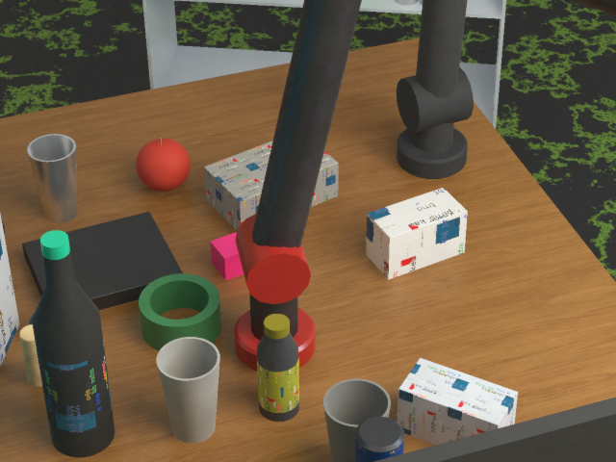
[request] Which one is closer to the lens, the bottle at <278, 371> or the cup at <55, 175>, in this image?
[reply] The bottle
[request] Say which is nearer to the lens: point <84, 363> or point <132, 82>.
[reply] Point <84, 363>
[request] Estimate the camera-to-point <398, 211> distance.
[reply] Approx. 2.01 m
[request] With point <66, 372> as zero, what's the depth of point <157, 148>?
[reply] Approx. 0.46 m
